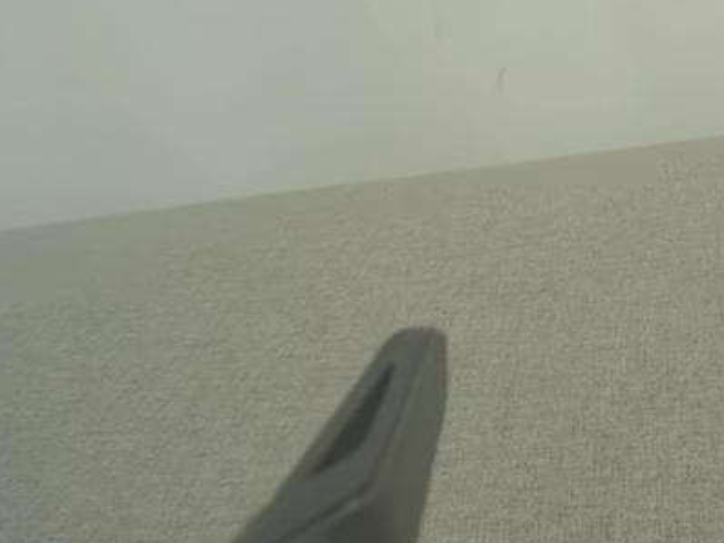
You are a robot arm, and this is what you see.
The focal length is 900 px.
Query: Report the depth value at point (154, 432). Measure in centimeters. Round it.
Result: 31 cm
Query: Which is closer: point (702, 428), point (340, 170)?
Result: point (702, 428)
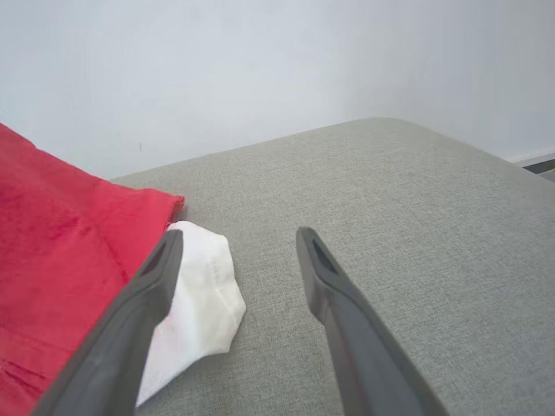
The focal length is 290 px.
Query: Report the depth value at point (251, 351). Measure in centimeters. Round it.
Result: 17 cm
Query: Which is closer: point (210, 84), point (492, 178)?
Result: point (492, 178)
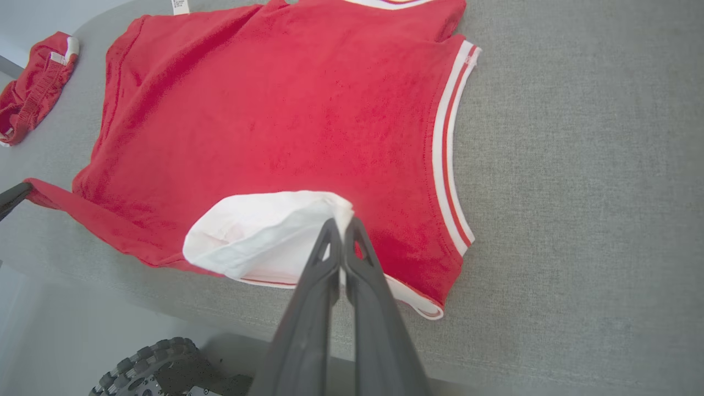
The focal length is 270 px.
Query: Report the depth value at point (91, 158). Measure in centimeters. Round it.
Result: 31 cm
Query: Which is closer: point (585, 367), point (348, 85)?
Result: point (585, 367)
